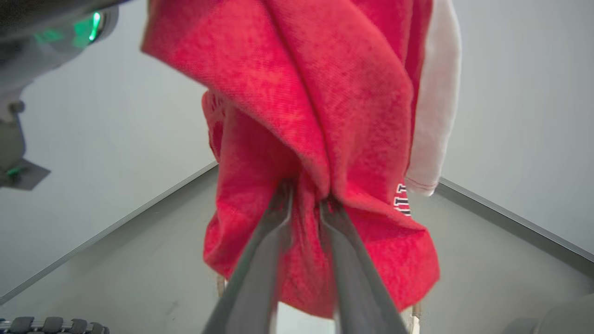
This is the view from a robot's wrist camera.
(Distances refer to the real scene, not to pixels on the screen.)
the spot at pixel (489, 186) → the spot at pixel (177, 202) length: 0.797 metres
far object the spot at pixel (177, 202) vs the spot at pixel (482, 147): the spot at pixel (177, 202)
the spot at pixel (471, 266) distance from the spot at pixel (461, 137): 0.301 metres
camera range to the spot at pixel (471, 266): 0.517 metres
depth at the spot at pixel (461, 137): 0.505 metres
